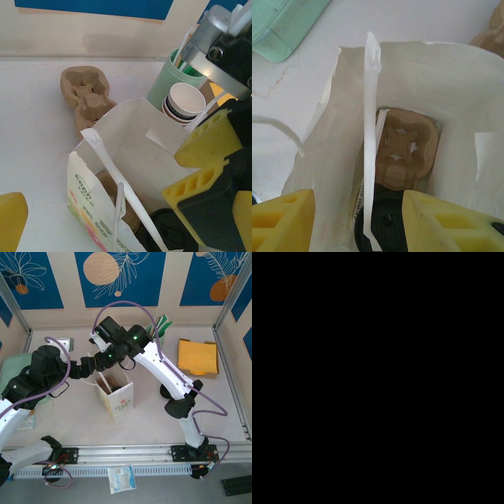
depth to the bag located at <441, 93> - 17.6 centimetres
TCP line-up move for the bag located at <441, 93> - right 7.1 centimetres and up 1.7 centimetres
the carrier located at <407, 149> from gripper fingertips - 28.3 centimetres
